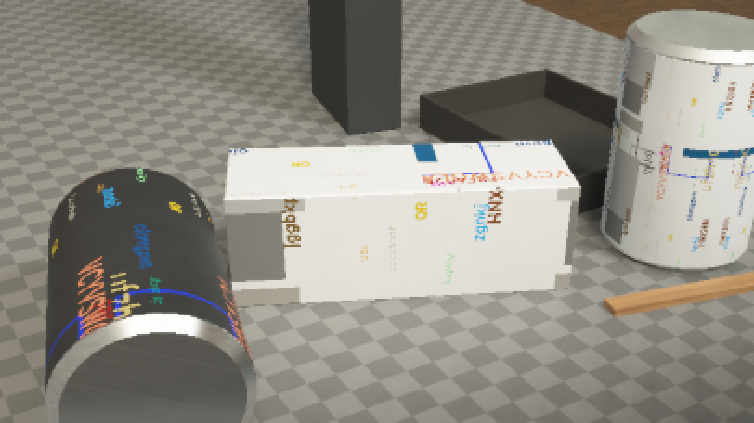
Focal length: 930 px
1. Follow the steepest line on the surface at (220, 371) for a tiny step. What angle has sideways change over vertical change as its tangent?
Around 0°.
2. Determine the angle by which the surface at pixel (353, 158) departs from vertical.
Around 90°.
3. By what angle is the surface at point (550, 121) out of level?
Around 0°.
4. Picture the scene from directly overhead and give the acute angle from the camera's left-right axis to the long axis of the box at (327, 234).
Around 5°.
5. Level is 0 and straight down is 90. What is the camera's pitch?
Around 27°.
